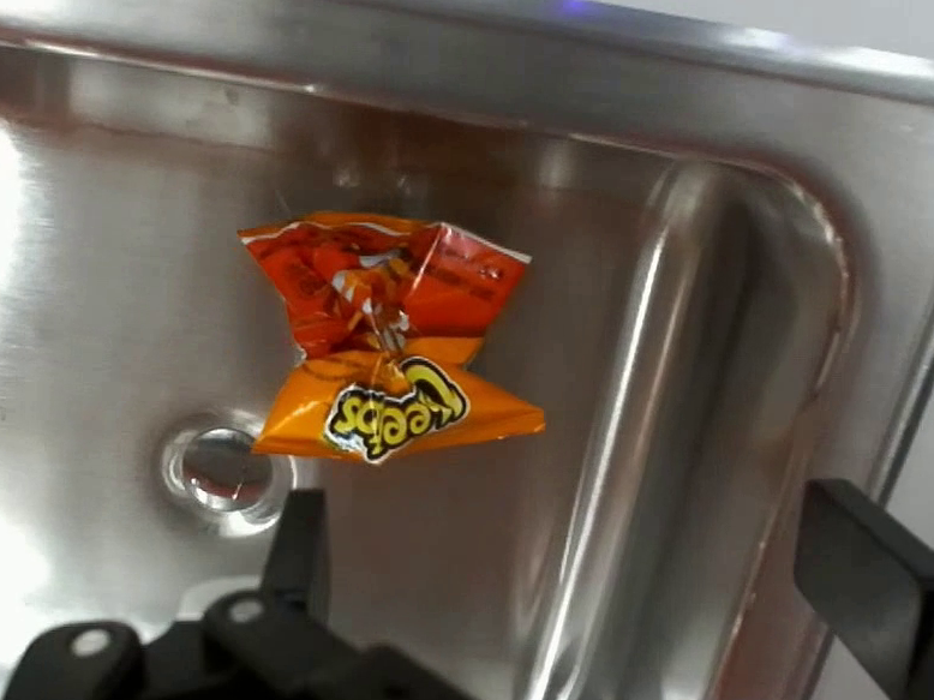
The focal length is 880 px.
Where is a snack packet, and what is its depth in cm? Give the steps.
Pixel: (393, 283)
Edges: (384, 217), (399, 453)
Apparent span = sqrt((399 - 384)**2 + (453 - 217)**2) = 236 px
Physical span ~ 9.6 cm
Distance from the camera = focal length * physical span / apparent span = 880 * 9.6 / 236 = 35.8 cm
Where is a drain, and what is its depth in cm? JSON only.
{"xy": [227, 482], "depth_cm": 42.1}
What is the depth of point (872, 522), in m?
0.138
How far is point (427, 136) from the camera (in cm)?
36.1
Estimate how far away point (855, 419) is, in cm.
28.9
